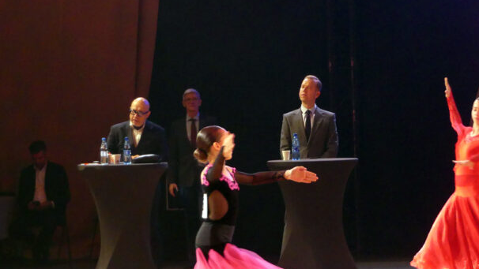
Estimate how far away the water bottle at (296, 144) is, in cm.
2425.0
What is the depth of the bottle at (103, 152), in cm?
2435.0
